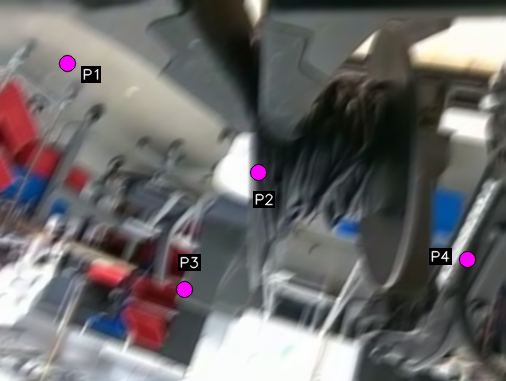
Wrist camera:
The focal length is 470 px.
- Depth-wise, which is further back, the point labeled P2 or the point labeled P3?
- The point labeled P3.
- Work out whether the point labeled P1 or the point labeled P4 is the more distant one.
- The point labeled P1.
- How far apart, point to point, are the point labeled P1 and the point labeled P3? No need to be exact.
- Approx. 1544 millimeters.
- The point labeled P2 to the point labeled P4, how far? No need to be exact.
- Approx. 270 millimeters.
